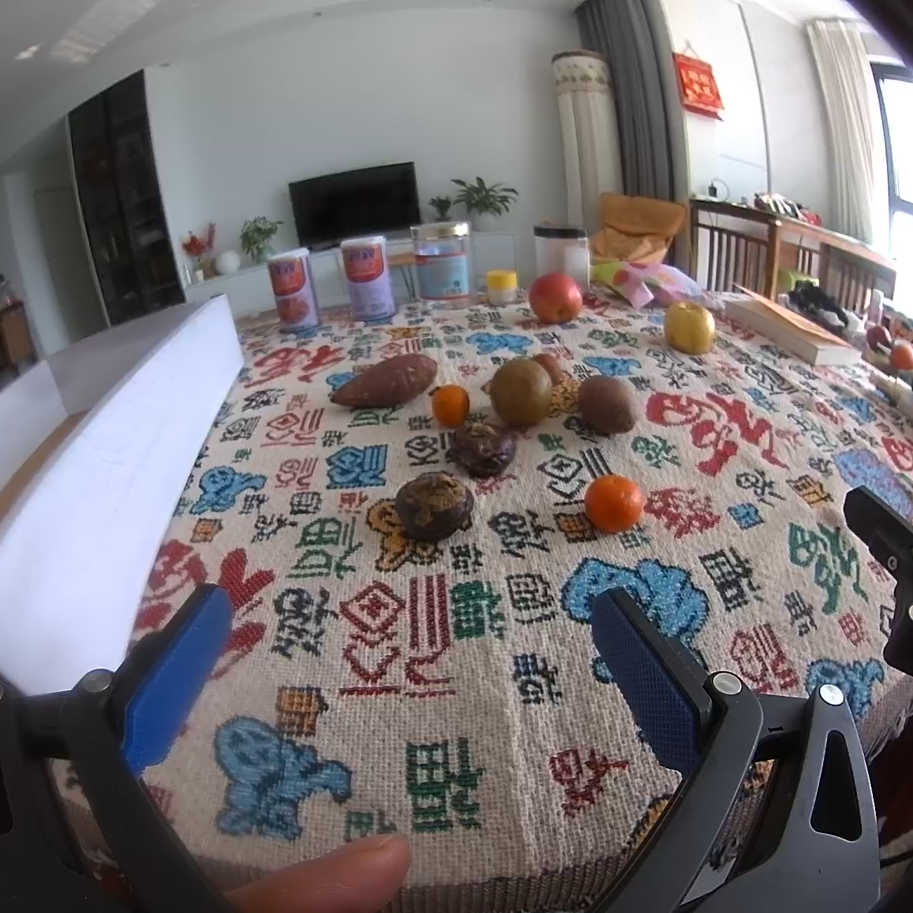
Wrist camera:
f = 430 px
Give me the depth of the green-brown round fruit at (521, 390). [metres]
0.296 m
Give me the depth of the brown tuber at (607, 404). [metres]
0.274 m
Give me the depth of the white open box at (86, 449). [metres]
0.185 m
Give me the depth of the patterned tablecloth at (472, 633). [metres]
0.181 m
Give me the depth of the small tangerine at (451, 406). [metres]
0.312 m
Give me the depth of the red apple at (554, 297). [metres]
0.480 m
